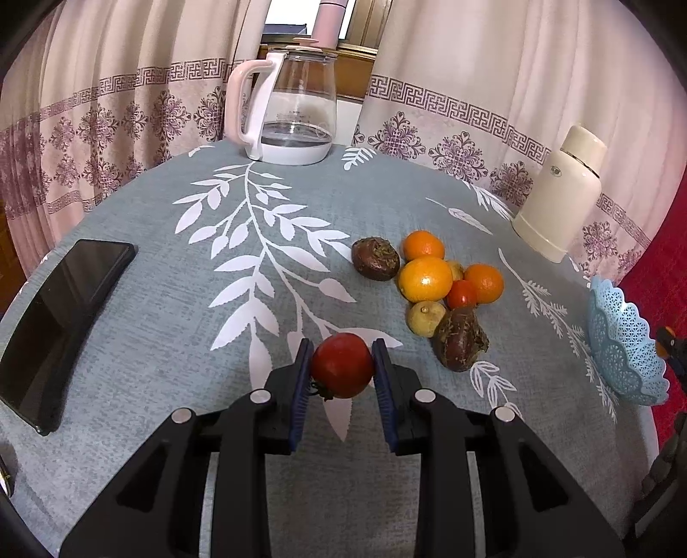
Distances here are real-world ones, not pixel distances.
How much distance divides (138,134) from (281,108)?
0.445 metres

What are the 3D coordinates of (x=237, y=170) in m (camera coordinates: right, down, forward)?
(-0.138, -0.149, 0.312)

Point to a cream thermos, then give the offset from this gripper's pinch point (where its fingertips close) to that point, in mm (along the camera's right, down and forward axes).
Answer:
(558, 201), offset (361, -168, 183)

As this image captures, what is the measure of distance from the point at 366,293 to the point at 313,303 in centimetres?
4.3

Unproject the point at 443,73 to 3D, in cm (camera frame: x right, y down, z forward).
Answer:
(22.0, -44.7, 40.4)

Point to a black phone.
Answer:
(56, 313)

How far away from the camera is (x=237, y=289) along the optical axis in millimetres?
174

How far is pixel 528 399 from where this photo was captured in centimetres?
15.0

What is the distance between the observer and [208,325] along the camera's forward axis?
0.481 feet

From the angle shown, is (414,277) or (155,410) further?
(414,277)

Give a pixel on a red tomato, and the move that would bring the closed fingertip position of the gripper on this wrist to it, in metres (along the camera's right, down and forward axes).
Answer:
[342,365], offset (0.001, -0.001, -0.028)

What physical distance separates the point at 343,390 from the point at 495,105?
2.071ft

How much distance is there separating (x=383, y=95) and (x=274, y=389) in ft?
1.773

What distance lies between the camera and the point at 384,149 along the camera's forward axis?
528 mm

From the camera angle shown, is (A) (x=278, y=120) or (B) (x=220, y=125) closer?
(A) (x=278, y=120)

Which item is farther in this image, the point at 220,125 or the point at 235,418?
the point at 220,125

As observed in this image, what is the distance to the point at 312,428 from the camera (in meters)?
0.119

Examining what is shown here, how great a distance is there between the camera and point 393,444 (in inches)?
2.56

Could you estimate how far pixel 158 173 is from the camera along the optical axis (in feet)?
0.861

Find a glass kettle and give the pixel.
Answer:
(292, 107)

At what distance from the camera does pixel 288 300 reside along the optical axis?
0.178 m
